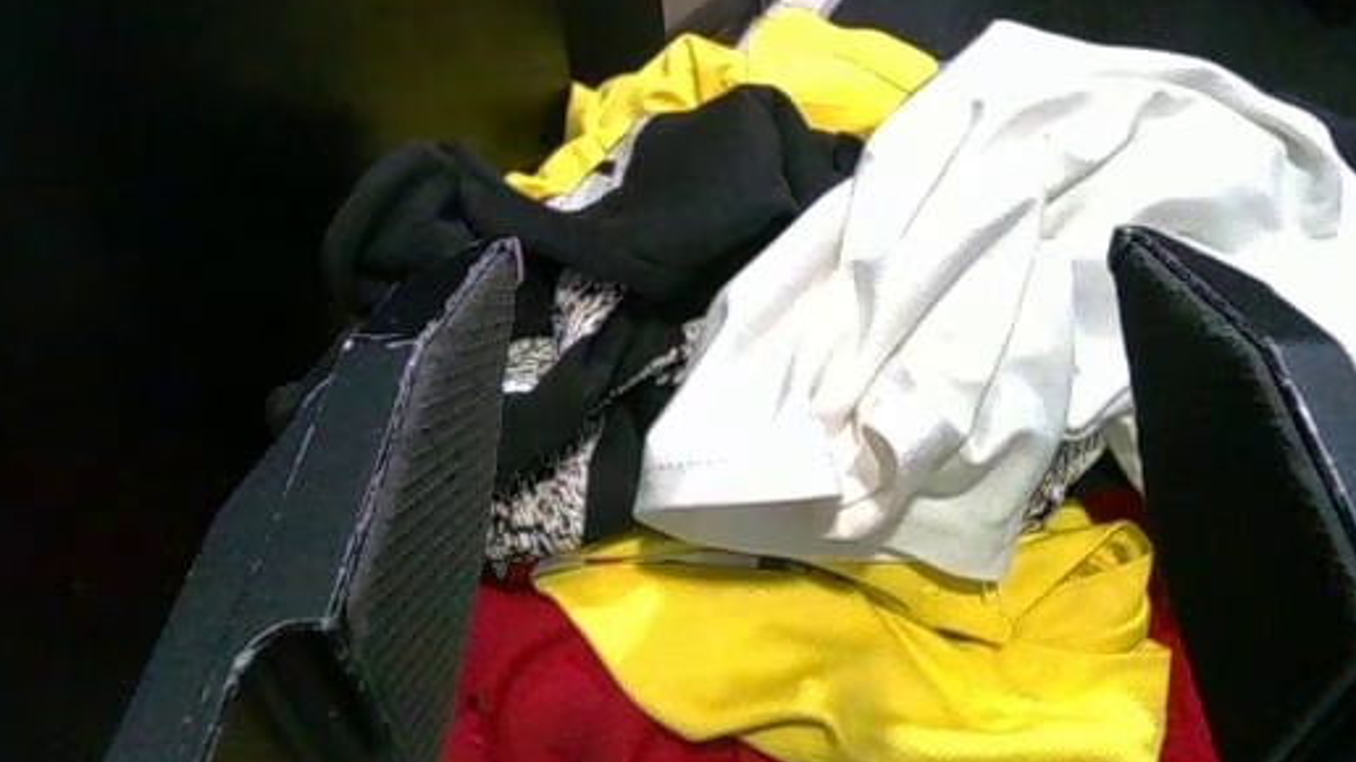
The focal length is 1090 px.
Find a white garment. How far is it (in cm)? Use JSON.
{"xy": [892, 379], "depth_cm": 26.6}
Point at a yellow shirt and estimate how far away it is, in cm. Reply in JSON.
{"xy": [973, 718], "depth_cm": 29.0}
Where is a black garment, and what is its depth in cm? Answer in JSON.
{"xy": [721, 174], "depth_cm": 30.0}
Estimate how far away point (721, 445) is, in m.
0.26
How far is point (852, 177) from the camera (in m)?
0.30
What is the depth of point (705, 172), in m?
0.30
